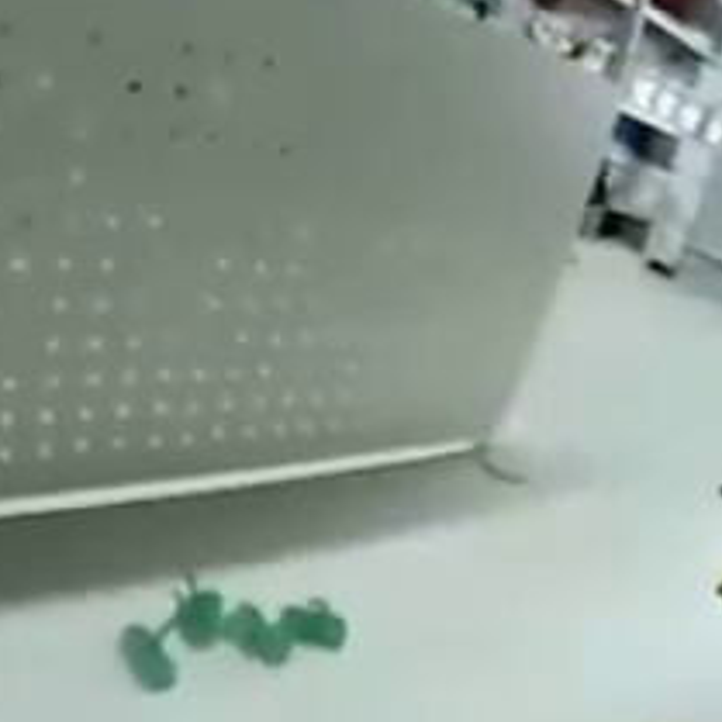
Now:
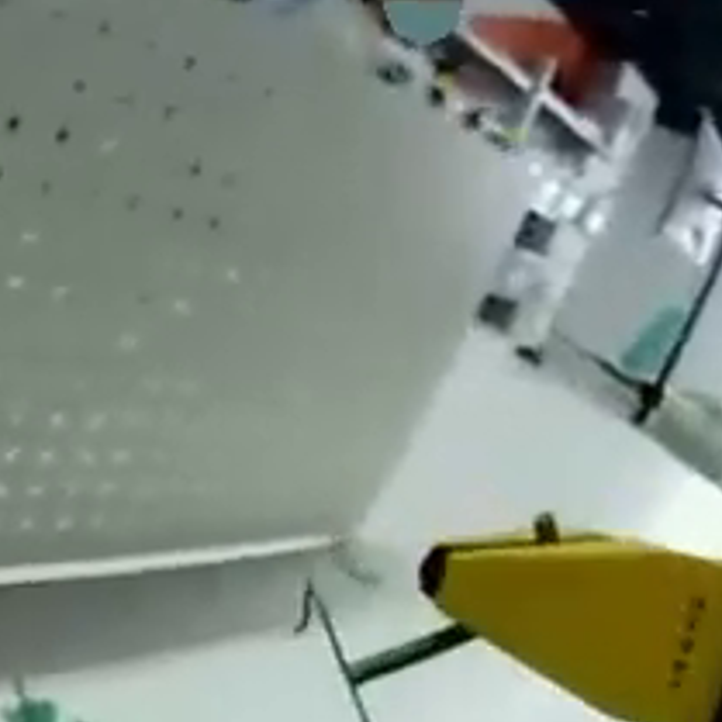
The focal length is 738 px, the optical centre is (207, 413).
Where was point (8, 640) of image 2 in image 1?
[181, 543]
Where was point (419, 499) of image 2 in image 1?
[551, 404]
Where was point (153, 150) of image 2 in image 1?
[260, 98]
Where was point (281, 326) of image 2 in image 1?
[398, 244]
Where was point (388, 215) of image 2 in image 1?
[482, 134]
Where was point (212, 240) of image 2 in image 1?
[324, 171]
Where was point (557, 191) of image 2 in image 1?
[674, 104]
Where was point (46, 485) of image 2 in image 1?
[202, 403]
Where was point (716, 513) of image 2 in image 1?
out of view
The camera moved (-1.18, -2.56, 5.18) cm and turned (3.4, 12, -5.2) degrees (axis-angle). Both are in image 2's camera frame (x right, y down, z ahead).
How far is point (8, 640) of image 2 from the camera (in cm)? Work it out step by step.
Same point in image 1: (181, 543)
Lens distortion: too large to triangulate
Depth by eye ~ 42.3 cm
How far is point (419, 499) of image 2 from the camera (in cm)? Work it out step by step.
Same point in image 1: (551, 404)
Lens distortion: too large to triangulate
Depth by eye ~ 83.3 cm
